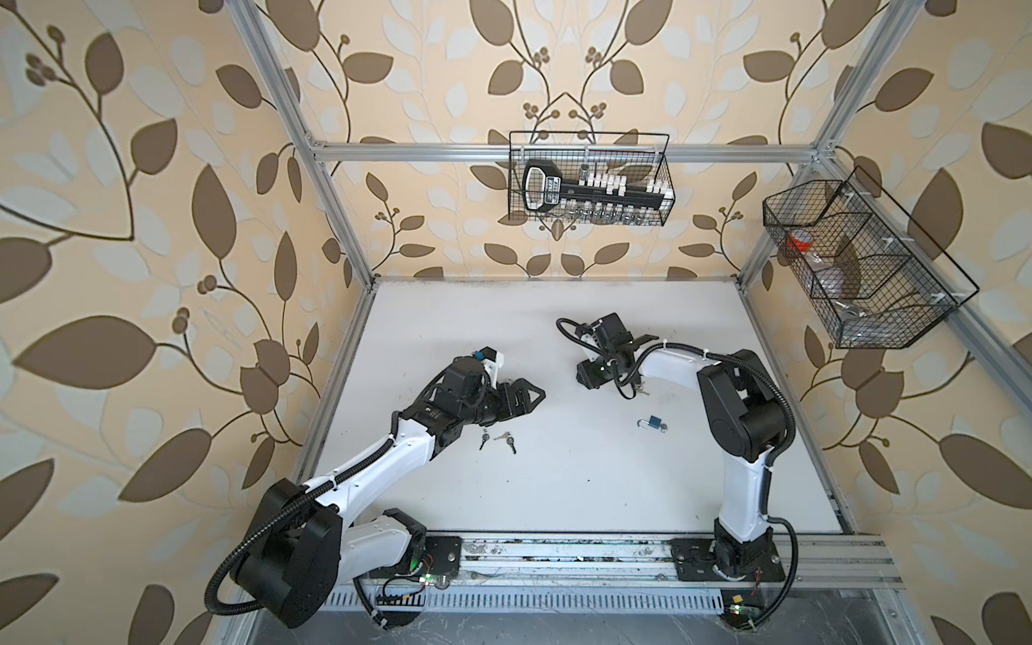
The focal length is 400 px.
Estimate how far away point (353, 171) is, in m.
1.00
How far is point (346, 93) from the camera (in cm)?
86.3
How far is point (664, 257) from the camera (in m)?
1.21
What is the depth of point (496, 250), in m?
1.19
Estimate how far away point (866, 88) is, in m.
0.81
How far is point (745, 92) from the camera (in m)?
0.84
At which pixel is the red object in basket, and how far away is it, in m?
(800, 239), 0.900 m
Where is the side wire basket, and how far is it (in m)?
(875, 281), 0.743 m
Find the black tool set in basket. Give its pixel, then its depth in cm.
(544, 187), 86.0 cm
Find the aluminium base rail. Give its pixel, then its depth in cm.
(502, 572), 74.3 cm
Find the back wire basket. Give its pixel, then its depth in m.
(585, 178), 0.834 m
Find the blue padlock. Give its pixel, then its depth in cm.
(652, 423), 92.7 cm
